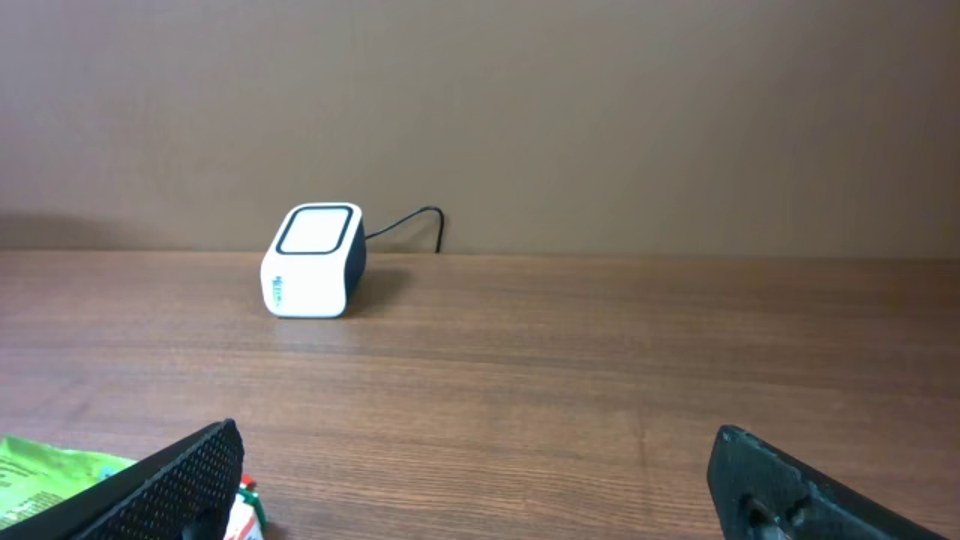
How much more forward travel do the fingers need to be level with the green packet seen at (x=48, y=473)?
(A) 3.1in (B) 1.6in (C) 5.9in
C
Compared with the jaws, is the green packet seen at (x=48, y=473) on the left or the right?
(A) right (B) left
B
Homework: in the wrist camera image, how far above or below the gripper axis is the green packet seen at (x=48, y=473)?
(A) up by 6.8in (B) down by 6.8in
B
